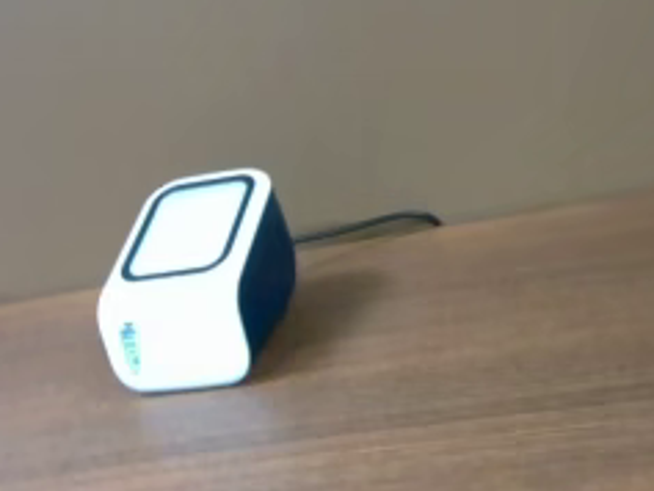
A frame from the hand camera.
The scene depth at pixel column 542, row 89 is 57.6 cm.
Of the pair pixel column 553, row 462 and pixel column 357, row 166, the one farther out is pixel column 357, row 166.
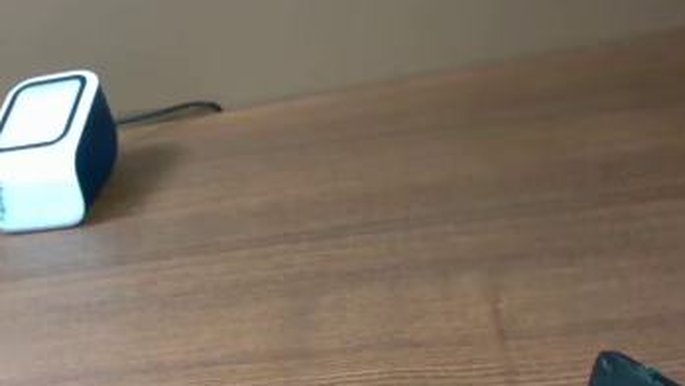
The scene depth at pixel column 406, row 18 is 57.9 cm.
Of the pair pixel column 493, row 113 and pixel column 36, row 321, the one farther out is pixel column 493, row 113.
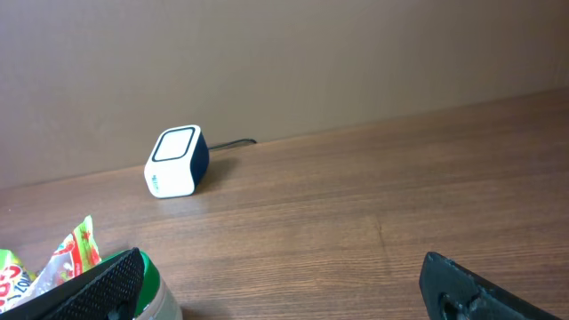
The scene depth at pixel column 198, row 181 is 52.2 cm.
Of the pair pixel column 522, row 131 and pixel column 435, row 38, the one farther out is pixel column 435, row 38.
